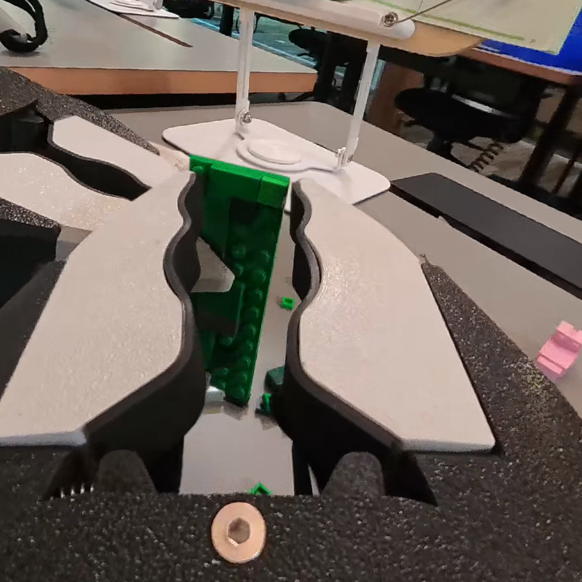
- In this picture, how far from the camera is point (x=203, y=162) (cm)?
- 13.6cm
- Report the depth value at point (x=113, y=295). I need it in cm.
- 8.3cm
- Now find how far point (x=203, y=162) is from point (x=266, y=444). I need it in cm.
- 14.1cm
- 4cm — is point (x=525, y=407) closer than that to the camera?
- no
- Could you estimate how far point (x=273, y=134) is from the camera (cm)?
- 55.2cm
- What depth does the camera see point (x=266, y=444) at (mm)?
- 225mm
